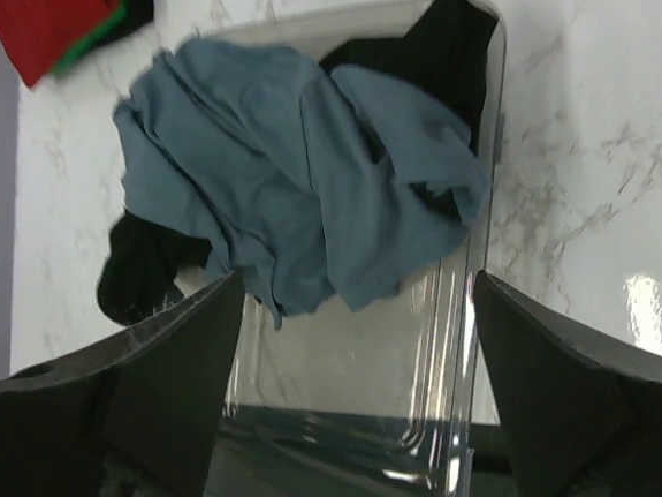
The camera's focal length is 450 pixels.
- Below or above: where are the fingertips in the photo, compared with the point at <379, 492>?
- The fingertips appear above the point at <379, 492> in the photo.
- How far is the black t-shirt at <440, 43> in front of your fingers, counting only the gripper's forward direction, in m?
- 0.193 metres more.
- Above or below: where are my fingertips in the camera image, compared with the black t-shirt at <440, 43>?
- In the camera image, the fingertips are below the black t-shirt at <440, 43>.
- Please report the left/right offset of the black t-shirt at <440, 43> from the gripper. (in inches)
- 2.1 inches right, approximately.
